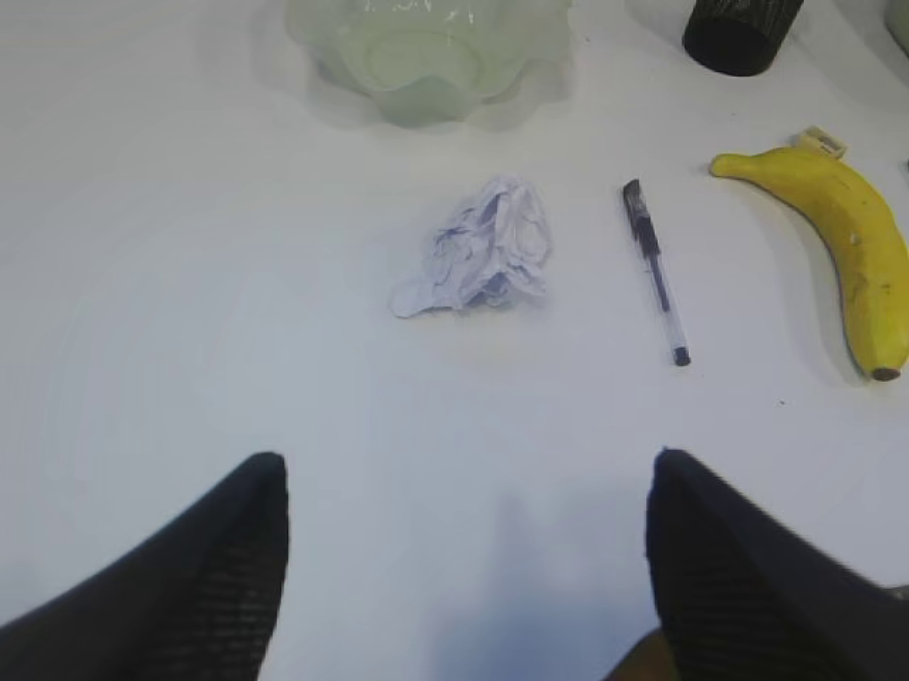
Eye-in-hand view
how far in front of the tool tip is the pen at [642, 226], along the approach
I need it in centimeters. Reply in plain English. The approach depth from the fingertips to the pen at [642, 226] is about 35.6 centimeters.
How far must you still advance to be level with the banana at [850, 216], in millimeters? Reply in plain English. The forward distance from the fingertips along the tool axis to the banana at [850, 216] is 343 millimeters.
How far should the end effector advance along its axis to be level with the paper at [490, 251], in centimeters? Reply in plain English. Moving straight along its axis, the tool tip reaches the level of the paper at [490, 251] after 29.7 centimeters.
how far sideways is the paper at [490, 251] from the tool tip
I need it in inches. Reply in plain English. The arm's lateral step to align the jaws with the paper at [490, 251] is 0.7 inches to the right.
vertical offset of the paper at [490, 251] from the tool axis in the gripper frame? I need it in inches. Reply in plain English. In gripper coordinates, the vertical correction needed to align with the paper at [490, 251] is 1.5 inches down.
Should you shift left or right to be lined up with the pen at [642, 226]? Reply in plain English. In the photo, the pen at [642, 226] is found to the right of the gripper.
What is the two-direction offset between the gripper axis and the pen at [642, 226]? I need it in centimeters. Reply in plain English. The sideways and vertical offset from the gripper's axis to the pen at [642, 226] is 12.0 centimeters to the right and 3.8 centimeters down.
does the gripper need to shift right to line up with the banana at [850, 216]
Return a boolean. True
